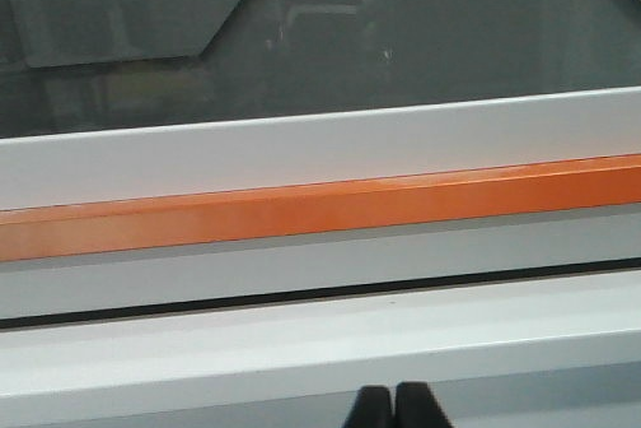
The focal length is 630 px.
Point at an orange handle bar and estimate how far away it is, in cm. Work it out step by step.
Pixel: (407, 201)
Edge pixels: (404, 175), (409, 224)
Size in pixels = √((409 − 404)² + (224 − 175)²) = 49 px
Physical size ≈ 2.8 cm
Distance from the camera = focal length × physical size ÷ size in pixels = 630 × 2.8 ÷ 49 = 36.0 cm
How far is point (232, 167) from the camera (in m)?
0.336
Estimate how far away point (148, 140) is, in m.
0.327
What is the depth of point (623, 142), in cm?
34.7
